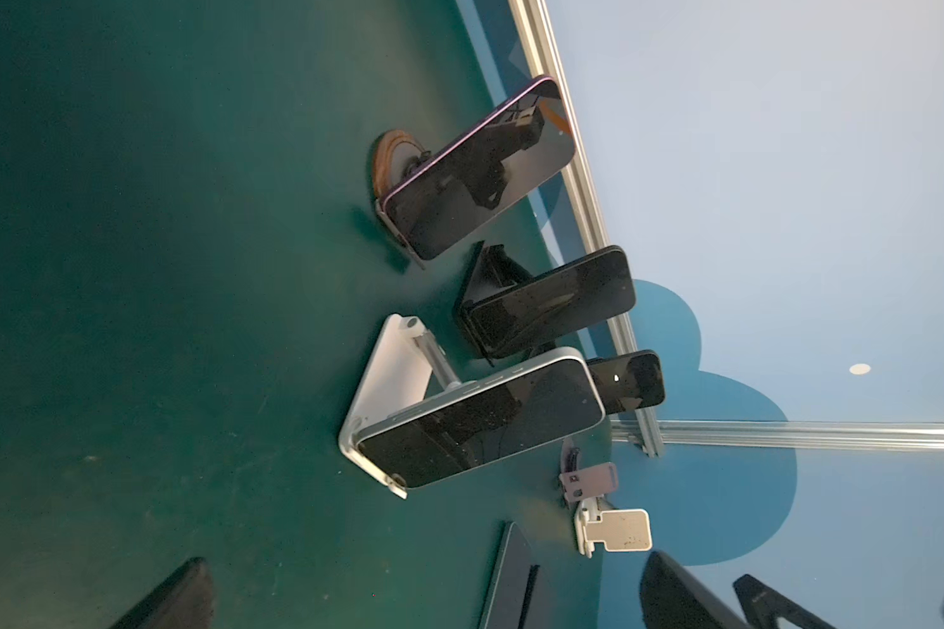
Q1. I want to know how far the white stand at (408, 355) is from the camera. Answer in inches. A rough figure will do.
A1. 13 in.

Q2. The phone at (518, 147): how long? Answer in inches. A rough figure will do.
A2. 6 in.

